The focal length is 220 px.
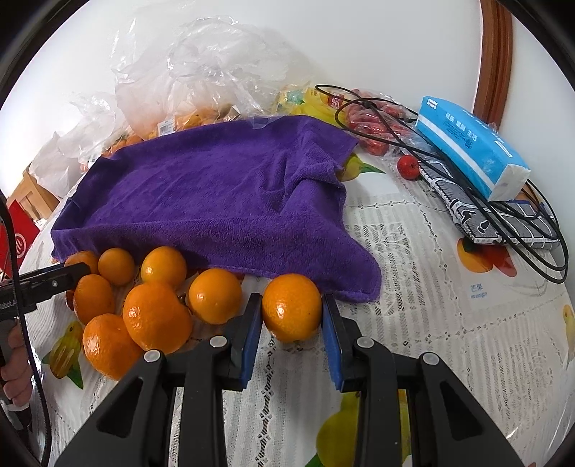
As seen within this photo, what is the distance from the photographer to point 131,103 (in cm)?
22.9

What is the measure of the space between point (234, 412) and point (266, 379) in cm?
2.8

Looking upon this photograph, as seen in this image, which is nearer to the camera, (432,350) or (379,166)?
(432,350)

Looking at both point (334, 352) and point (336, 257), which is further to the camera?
point (336, 257)

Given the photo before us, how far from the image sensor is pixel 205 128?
0.885 feet

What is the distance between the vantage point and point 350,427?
82 mm

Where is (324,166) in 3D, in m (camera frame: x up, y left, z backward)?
(0.054, -0.023, -0.147)

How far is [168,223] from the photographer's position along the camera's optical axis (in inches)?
5.34

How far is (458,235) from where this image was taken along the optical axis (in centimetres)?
15.3

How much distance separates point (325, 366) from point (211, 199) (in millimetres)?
174

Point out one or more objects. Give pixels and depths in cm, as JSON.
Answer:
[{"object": "desk", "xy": [449, 286], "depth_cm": 12.7}, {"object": "patterned pouch", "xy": [478, 219], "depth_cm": 14.2}, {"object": "purple towel", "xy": [222, 201], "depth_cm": 19.7}, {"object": "orange", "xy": [291, 306], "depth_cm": 10.2}]

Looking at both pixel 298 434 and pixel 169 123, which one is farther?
pixel 169 123

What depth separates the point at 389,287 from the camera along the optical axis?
134 mm

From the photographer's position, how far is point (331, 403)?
3.67 inches

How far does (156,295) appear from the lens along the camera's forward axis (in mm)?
101

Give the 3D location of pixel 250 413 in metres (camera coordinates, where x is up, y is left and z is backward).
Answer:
(-0.090, 0.022, -0.091)

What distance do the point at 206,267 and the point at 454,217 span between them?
0.712 ft

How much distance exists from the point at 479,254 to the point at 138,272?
11.52 inches
